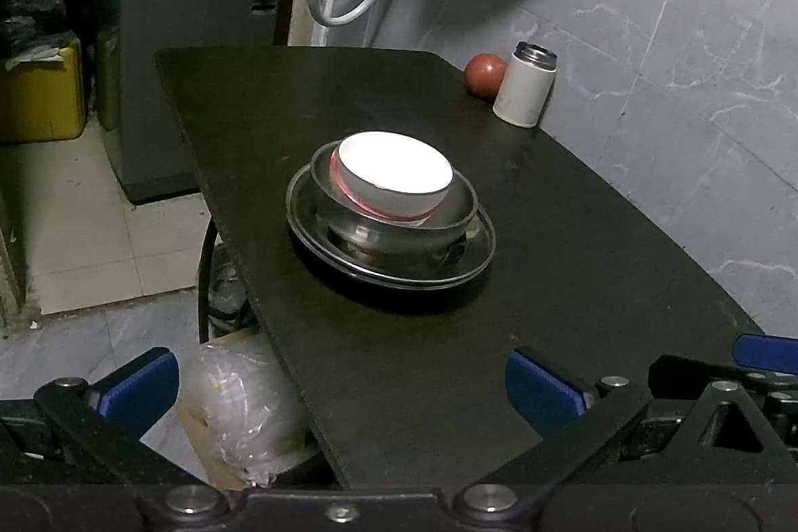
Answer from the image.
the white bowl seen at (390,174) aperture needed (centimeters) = 8.3
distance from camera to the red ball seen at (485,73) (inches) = 26.5
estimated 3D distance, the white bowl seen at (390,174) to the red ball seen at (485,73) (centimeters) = 40.5
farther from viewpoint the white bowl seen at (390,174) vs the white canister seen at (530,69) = white canister
